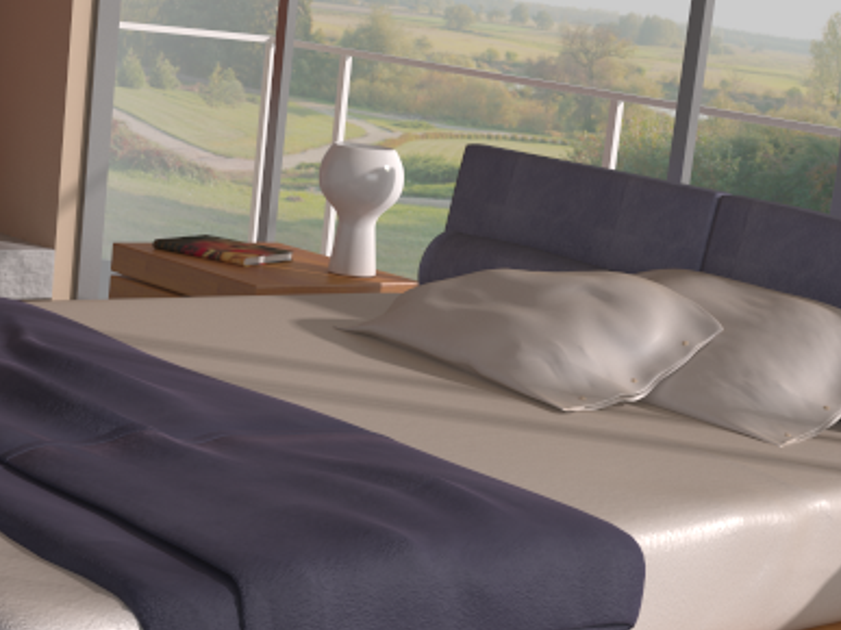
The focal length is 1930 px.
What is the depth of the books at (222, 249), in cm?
518.2
